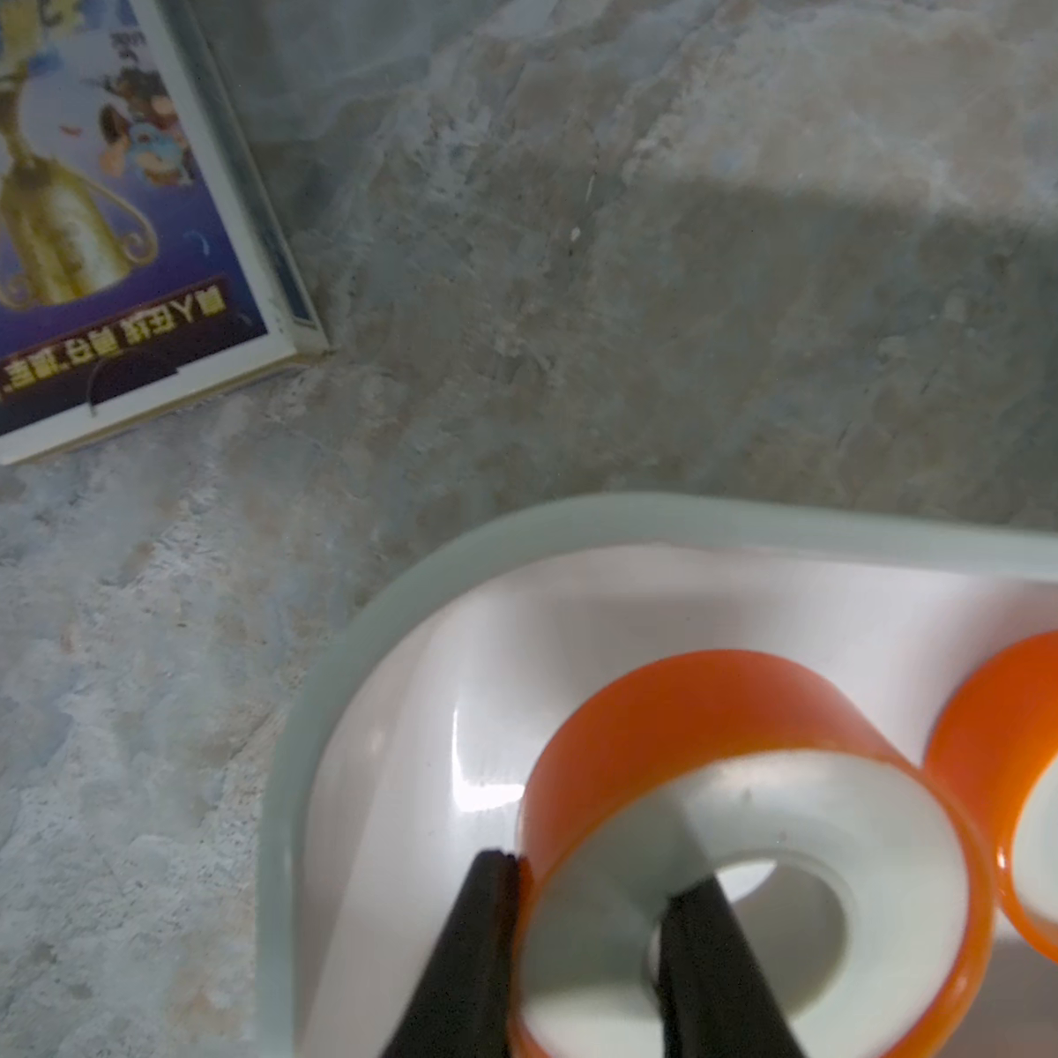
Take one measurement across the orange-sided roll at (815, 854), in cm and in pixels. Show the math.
True size ~ 6.5 cm
Edges: (522, 854), (985, 854)
Size in the image = 985 - 522 = 463 px
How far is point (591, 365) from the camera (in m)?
0.133
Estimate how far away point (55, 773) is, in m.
0.145
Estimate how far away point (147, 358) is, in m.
0.109
